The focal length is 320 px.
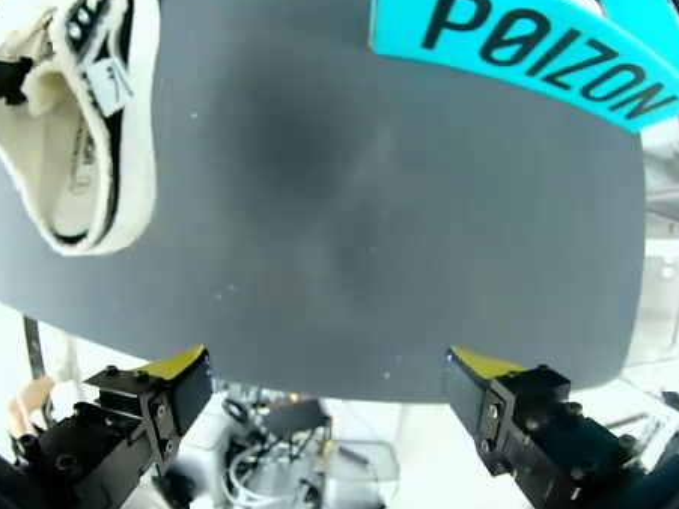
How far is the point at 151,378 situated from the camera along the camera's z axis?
8.0 cm

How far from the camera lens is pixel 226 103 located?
0.301 metres

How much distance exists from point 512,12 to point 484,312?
288mm

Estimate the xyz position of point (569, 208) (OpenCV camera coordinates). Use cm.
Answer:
(26.7, -5.0, 29.6)

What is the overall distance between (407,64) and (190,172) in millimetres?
261

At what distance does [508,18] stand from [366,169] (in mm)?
201

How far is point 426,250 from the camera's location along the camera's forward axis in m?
0.304

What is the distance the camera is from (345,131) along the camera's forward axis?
300 millimetres

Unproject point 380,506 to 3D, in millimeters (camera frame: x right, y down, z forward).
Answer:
(133, 786, 758)

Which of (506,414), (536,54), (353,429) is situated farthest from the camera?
(353,429)

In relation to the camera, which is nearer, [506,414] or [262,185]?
[506,414]

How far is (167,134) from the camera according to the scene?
12.00 inches

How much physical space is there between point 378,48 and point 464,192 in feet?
0.574

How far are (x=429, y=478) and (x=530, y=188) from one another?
4.304 feet

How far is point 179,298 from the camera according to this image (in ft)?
1.028

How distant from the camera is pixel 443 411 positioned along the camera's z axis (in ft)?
3.473

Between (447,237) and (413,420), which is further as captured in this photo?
(413,420)

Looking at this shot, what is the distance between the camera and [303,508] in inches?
33.48

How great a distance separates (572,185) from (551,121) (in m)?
0.080

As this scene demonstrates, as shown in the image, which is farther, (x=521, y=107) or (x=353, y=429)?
(x=353, y=429)

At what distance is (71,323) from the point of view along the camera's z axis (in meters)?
0.323

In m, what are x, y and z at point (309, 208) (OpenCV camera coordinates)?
(-0.029, -0.044, 0.305)

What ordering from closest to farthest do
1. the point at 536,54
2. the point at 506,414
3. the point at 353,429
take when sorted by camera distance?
the point at 506,414 < the point at 536,54 < the point at 353,429
